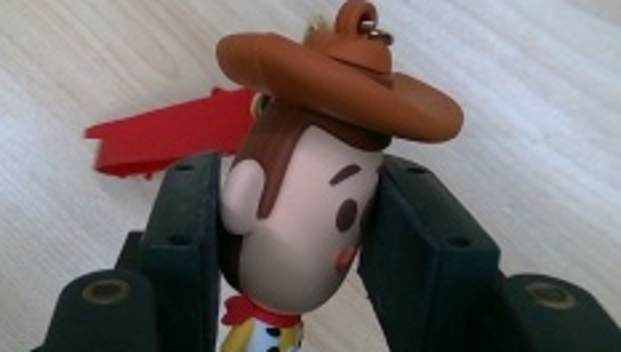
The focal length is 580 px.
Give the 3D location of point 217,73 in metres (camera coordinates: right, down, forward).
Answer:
(-0.036, -0.040, 0.221)

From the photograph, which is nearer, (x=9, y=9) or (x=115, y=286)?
(x=115, y=286)

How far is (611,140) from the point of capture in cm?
23.0

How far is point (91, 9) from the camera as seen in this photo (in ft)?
0.720

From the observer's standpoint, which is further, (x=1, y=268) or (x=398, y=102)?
(x=1, y=268)

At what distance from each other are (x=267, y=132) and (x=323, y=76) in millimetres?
14

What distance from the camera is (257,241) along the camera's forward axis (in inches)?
3.60

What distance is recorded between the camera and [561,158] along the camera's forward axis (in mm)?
229

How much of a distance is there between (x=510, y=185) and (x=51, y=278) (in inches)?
7.08

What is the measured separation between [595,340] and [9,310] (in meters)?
0.213

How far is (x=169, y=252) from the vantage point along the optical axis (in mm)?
74

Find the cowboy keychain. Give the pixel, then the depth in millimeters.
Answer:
(302, 193), 91 millimeters

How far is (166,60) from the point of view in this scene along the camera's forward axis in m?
0.221

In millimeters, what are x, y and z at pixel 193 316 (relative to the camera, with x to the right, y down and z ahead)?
(-16, 19, 76)

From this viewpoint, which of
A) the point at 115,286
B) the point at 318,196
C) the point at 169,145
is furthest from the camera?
the point at 169,145

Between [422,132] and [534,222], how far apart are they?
0.515 ft

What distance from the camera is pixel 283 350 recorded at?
3.72 inches

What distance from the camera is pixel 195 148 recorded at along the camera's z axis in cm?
21.3
